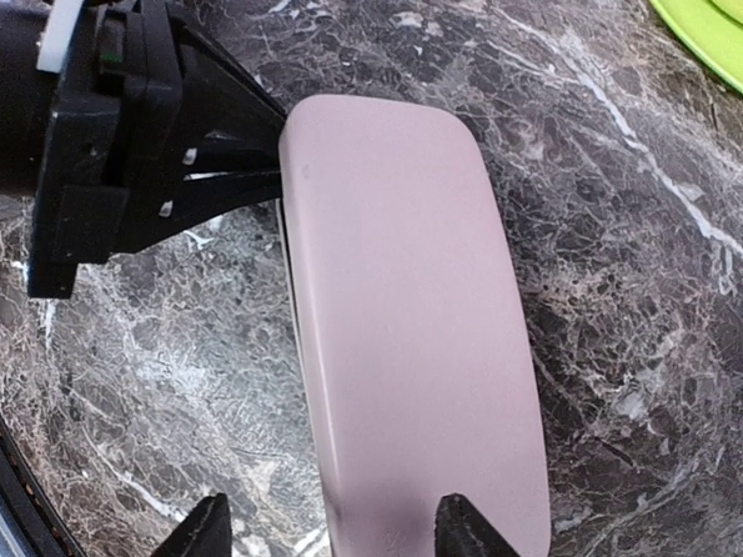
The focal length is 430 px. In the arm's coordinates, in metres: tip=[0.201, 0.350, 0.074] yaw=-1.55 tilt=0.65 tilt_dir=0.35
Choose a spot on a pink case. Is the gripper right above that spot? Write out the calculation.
Pink case: at (411, 331)
Where the gripper would land: (338, 511)
Offset right in the picture ~ 0.017 m
Offset up in the picture ~ 0.046 m
Picture right, in the arm's axes = (cos(yaw), sin(yaw)) = (cos(-1.55), sin(-1.55)) = (0.021, -1.000)
Picture up, in the arm's axes = (-sin(yaw), cos(yaw)) = (1.000, 0.021)
Move = offset right * picture right + offset up * picture up = 0.017 * (0.021, -1.000) + 0.046 * (1.000, 0.021) = (0.046, -0.016) m
New position = tip + move = (0.201, 0.350) + (0.046, -0.016) = (0.247, 0.334) m
Distance to move = sqrt(0.046**2 + (-0.016)**2) = 0.049 m
Lined up (within 0.02 m)? 0.049 >= 0.02, so no
